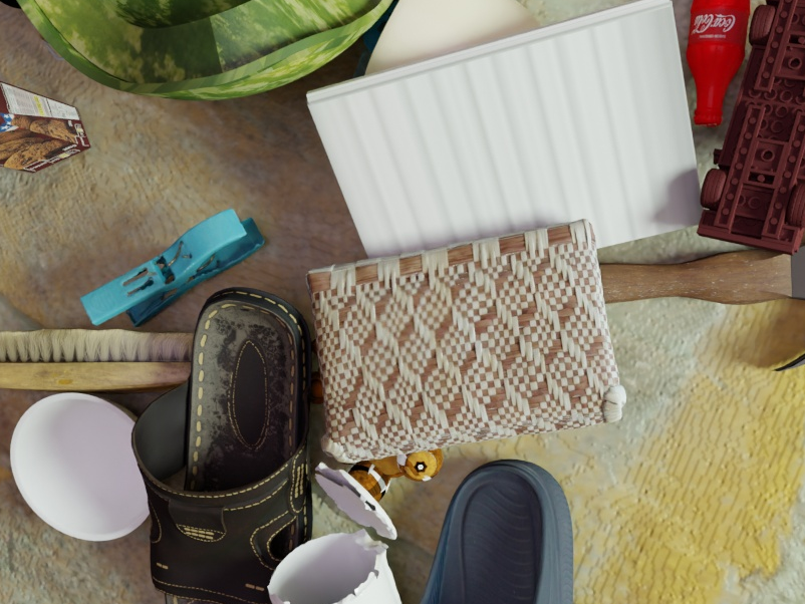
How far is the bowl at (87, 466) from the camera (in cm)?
65.8
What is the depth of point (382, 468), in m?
0.58
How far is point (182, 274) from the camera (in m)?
0.64
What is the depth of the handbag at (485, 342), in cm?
56.3
